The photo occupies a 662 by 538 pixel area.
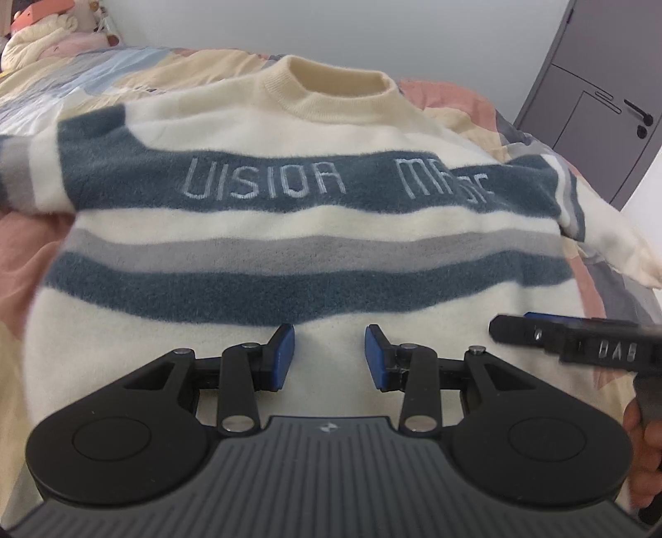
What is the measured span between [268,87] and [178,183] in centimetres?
20.9

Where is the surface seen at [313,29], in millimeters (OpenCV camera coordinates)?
(-99, -1164, 1254)

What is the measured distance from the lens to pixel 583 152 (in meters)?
1.070

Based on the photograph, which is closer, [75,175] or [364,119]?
[75,175]

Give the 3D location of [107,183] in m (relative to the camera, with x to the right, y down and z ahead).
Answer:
(-0.179, -0.061, 0.195)

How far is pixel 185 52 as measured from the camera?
0.554 metres

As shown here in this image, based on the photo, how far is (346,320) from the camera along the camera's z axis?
0.176 meters

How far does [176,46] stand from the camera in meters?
1.234

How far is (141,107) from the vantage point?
292mm

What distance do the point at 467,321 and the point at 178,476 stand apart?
0.640 ft

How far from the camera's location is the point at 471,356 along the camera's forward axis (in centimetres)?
9.4

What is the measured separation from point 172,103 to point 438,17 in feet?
5.119

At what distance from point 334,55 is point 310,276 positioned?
1.594 m

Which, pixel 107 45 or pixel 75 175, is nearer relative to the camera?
pixel 75 175

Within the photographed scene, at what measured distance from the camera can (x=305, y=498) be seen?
41 mm

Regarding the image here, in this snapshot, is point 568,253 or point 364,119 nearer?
point 568,253

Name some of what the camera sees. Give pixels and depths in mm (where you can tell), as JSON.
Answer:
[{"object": "patchwork quilt", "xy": [37, 248]}, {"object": "cream fleece sweater", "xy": [314, 231], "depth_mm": 217}, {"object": "grey door", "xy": [608, 95]}]

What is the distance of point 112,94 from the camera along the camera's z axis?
1.166ft
